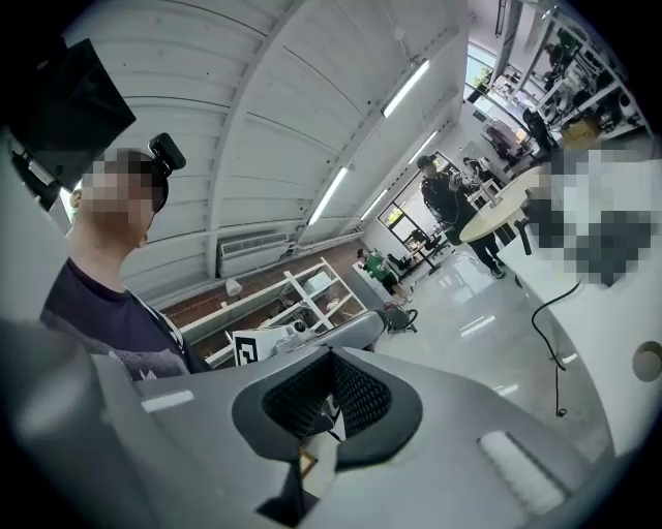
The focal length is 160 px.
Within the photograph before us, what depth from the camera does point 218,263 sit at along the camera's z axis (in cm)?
220.8

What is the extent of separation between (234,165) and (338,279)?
8.576 feet

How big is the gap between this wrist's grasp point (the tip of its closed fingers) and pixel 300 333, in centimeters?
10.2

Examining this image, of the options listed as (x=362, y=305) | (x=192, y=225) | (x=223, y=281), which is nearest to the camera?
(x=192, y=225)

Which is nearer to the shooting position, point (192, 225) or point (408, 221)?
point (192, 225)

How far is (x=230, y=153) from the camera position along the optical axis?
1120mm

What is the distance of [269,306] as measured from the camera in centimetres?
266.0

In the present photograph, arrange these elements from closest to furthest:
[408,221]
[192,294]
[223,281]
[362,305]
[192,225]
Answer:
[192,225]
[192,294]
[223,281]
[362,305]
[408,221]

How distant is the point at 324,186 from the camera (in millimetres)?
2767

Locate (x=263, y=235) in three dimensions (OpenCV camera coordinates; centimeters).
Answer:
(-128.1, -60.6, 274.4)

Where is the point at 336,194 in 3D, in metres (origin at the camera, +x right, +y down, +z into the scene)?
(0.102, -1.662, 3.377)

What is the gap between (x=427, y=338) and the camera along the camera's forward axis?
1.725 m

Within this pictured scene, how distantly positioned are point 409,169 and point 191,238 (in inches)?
250.90

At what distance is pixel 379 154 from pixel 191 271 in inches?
170.21

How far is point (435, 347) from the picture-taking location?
1465 mm

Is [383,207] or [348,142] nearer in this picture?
[348,142]

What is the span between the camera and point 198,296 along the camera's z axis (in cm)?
206.9

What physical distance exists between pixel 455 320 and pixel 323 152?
9.778 feet

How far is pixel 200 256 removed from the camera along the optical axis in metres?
2.007

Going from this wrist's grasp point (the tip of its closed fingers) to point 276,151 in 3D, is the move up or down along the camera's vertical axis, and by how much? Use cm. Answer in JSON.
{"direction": "up", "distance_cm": 149.5}

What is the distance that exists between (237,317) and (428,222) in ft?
20.662

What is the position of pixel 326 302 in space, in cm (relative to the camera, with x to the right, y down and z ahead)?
(-13.2, 78.0, 346.8)

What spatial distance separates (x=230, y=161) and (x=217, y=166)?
0.434ft

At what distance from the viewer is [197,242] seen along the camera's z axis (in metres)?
1.788

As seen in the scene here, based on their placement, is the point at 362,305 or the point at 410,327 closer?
the point at 410,327

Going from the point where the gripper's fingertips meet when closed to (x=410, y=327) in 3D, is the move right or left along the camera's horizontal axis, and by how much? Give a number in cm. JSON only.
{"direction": "right", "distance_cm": 125.1}

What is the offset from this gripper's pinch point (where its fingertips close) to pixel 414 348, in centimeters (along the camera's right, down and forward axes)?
(106.0, 99.0, 164.3)
